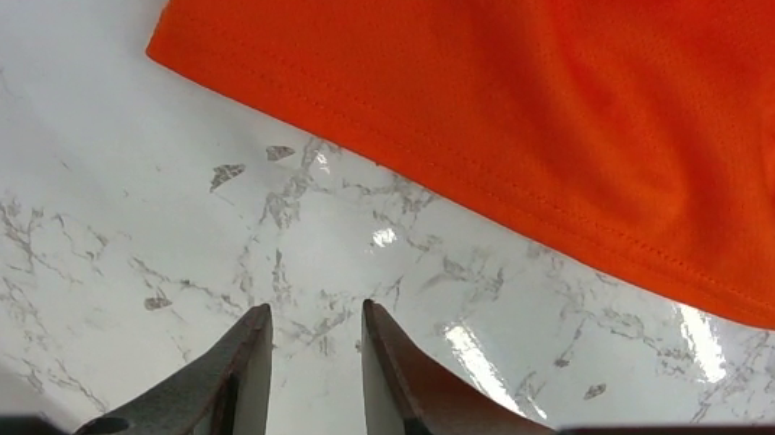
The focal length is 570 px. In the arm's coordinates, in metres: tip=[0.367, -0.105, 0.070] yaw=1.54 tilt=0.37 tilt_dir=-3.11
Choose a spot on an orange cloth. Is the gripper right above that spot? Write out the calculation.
Orange cloth: pixel (554, 59)
Spot straight below the gripper: (319, 218)
Error right in the picture ≈ 0.063 m
Error up in the picture ≈ 0.059 m
Picture right, in the arm's axes = (cos(yaw), sin(yaw)) = (cos(1.54), sin(1.54)) = (0.031, 1.000)
Picture up, in the arm's axes = (-sin(yaw), cos(yaw)) = (-1.000, 0.031)
Move = error right × picture right + error up × picture up = 0.063 × (0.031, 1.000) + 0.059 × (-1.000, 0.031) = (-0.057, 0.065) m
Target = tip + move = (0.367, -0.105) + (-0.057, 0.065) = (0.310, -0.040) m
Length of the move = √((-0.057)² + 0.065²) = 0.086 m
Lined up (within 0.02 m)? 0.086 ≥ 0.02, so no
